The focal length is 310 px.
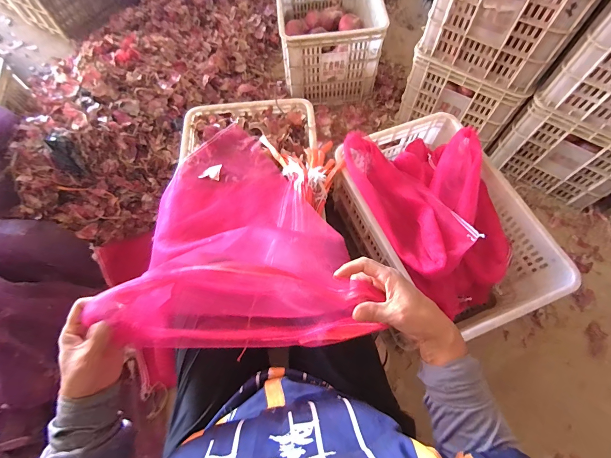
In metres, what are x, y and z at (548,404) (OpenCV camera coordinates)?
(0.639, 0.461, 0.810)

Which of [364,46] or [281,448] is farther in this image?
[364,46]

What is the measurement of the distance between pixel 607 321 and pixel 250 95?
134.5cm

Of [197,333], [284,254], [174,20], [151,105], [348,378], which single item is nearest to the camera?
[197,333]

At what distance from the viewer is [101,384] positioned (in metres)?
0.38

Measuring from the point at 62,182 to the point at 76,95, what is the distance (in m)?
0.34

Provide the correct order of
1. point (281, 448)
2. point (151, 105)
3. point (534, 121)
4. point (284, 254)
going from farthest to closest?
point (151, 105)
point (534, 121)
point (284, 254)
point (281, 448)

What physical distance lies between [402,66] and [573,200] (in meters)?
0.83

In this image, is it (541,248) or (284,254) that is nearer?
(284,254)

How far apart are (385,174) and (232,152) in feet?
1.34

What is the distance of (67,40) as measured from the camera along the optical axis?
57.73 inches

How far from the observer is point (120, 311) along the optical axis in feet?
1.24

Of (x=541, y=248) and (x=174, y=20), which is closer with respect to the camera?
(x=541, y=248)

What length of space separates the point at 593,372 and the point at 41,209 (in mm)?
1524

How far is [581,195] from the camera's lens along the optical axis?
3.165 ft

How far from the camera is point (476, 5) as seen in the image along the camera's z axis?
2.519ft

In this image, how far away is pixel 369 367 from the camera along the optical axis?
23.35 inches

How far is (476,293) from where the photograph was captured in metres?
0.72

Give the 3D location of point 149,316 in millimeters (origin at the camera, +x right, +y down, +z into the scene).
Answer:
(-201, 113, 397)

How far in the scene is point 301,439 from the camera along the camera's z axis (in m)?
0.31

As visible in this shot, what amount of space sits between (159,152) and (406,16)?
1.32 m

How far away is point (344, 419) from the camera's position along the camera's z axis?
1.073ft

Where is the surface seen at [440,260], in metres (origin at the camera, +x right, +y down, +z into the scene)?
(0.276, 0.064, 0.631)
